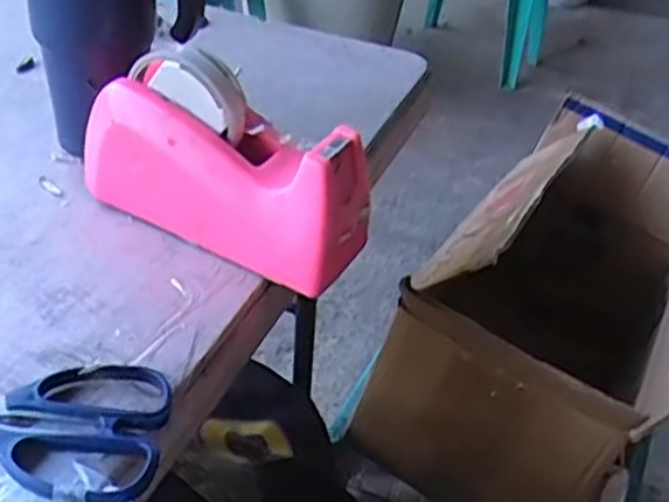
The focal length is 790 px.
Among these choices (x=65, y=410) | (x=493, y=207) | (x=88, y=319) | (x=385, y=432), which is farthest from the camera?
(x=493, y=207)

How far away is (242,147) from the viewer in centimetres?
49.6

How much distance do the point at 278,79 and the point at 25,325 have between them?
37.0cm

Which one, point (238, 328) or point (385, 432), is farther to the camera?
point (385, 432)

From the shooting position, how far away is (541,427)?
774 mm

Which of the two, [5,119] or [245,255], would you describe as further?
[5,119]

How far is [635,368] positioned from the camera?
977 millimetres

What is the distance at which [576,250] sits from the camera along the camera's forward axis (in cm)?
111.3

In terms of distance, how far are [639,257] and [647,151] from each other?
5.65 inches

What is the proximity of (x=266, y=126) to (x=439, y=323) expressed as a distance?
13.49 inches

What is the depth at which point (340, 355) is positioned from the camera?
147.7 cm

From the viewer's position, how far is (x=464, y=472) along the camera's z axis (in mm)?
825

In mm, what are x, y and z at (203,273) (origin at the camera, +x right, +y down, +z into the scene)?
(-84, 15, 508)

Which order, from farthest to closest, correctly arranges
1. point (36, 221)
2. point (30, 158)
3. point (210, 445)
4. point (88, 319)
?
1. point (210, 445)
2. point (30, 158)
3. point (36, 221)
4. point (88, 319)

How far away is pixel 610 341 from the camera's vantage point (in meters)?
1.167

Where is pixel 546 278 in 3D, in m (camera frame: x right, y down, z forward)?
(0.308, 0.040, 1.159)

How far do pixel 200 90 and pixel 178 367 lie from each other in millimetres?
169

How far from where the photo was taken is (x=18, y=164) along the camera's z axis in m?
0.594

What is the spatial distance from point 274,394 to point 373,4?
1.451m

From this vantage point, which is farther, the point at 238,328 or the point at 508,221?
the point at 508,221

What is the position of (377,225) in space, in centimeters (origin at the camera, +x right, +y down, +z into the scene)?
(9.5, -5.5, 175.2)

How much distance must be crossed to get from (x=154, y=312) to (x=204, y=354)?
4.5 centimetres

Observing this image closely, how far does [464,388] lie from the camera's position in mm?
788
